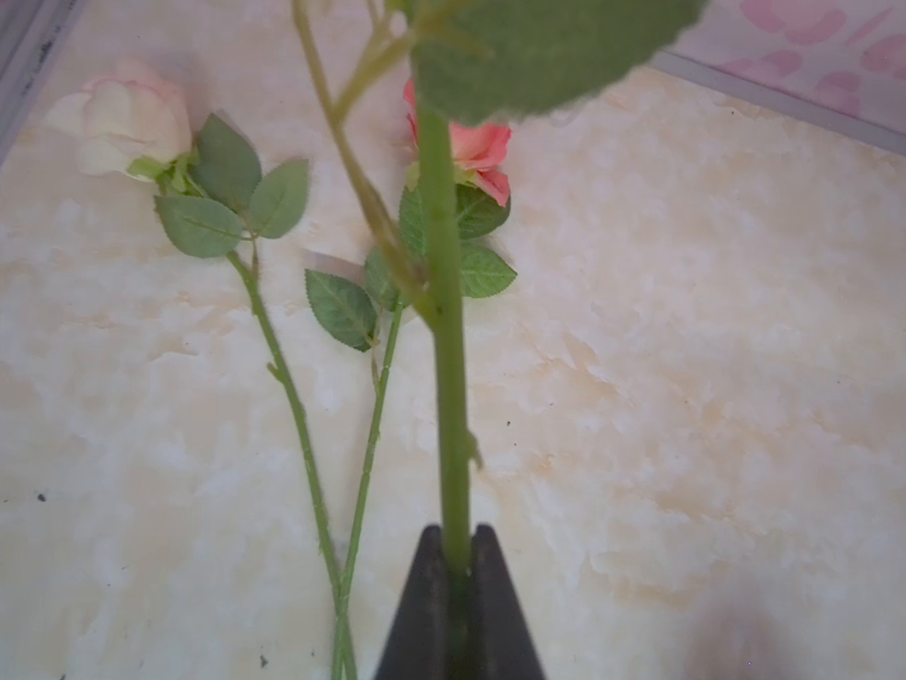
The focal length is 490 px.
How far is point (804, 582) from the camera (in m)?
0.32
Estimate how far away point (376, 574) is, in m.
0.28
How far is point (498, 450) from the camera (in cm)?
30.6
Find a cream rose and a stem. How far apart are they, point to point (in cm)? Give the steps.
Cream rose: pixel (128, 122), depth: about 26.6 cm
Stem: pixel (358, 519), depth: about 28.2 cm
Offset in the image plane: about 24.1 cm
Depth offset = 28.2 - 26.6 = 1.6 cm
Distance = sqrt(offset in the image plane^2 + depth offset^2) = sqrt(24.1^2 + 1.6^2) = 24.2 cm
